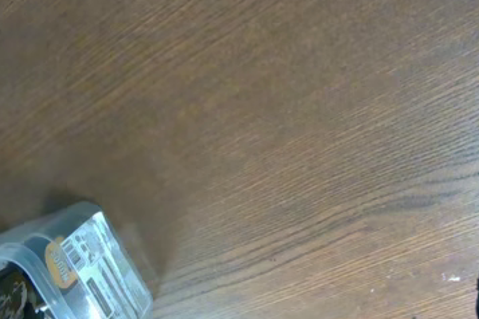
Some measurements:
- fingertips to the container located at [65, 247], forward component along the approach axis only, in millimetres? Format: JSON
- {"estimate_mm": 161}
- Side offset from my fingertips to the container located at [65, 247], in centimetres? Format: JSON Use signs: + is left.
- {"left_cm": 11.5}
